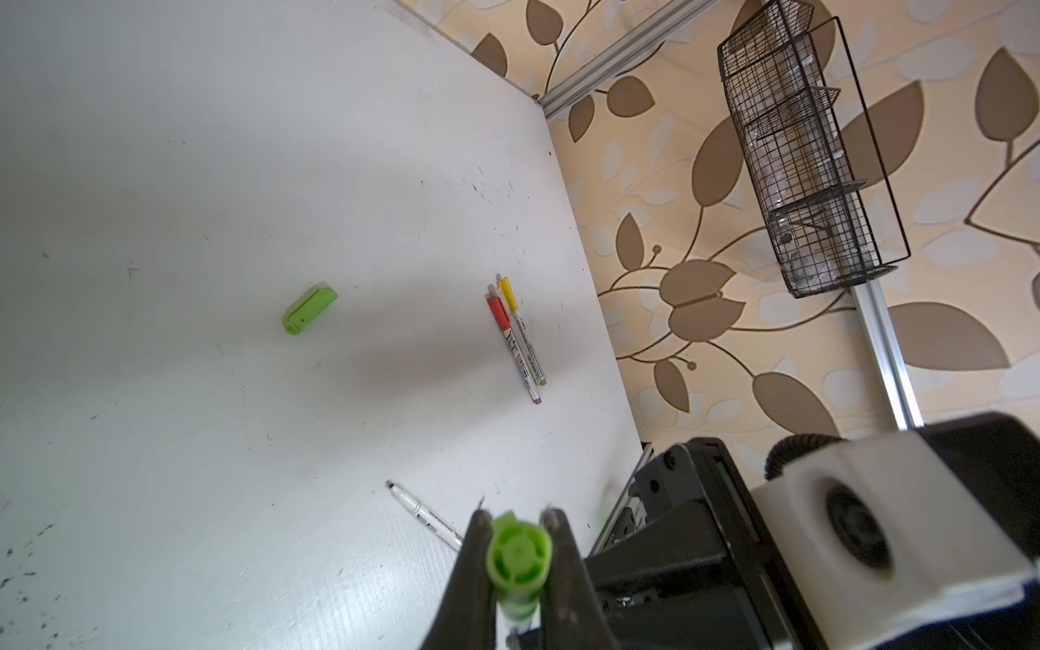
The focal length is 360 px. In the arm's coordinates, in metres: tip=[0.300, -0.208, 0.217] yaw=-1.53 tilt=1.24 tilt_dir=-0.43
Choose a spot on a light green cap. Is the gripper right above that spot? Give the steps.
Light green cap: pixel (518, 555)
Spot straight below the gripper: (230, 541)
Gap right in the image ~ -0.023 m, after correcting for the viewing angle (in raw pixels, the point is right of the landing spot)
Gap up in the image ~ -0.006 m
Image right, in the arm's axes = (cos(yaw), sin(yaw)) = (cos(-1.53), sin(-1.53)) = (0.041, -0.999)
Image up, in the arm's axes = (-sin(yaw), cos(yaw)) = (0.999, 0.041)
Move = gap right * image right + gap up * image up = -0.023 * (0.041, -0.999) + (-0.006) * (0.999, 0.041) = (-0.007, 0.023) m
Target = tip + move = (0.300, -0.208) + (-0.007, 0.023) = (0.293, -0.185) m
Distance to move = sqrt((-0.007)**2 + 0.023**2) = 0.024 m
Lined up (within 0.02 m)? 0.024 >= 0.02, so no
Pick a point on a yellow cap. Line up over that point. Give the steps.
Yellow cap: pixel (509, 293)
Spot straight below the gripper: (230, 541)
Gap right in the image ~ 0.208 m
Gap up in the image ~ 0.259 m
Image right, in the arm's axes = (cos(yaw), sin(yaw)) = (cos(-1.53), sin(-1.53)) = (0.041, -0.999)
Image up, in the arm's axes = (-sin(yaw), cos(yaw)) = (0.999, 0.041)
Move = gap right * image right + gap up * image up = 0.208 * (0.041, -0.999) + 0.259 * (0.999, 0.041) = (0.267, -0.197) m
Target = tip + move = (0.300, -0.208) + (0.267, -0.197) = (0.567, -0.405) m
Distance to move = sqrt(0.267**2 + (-0.197)**2) = 0.332 m
Lined up already (within 0.02 m)? 0.332 >= 0.02, so no
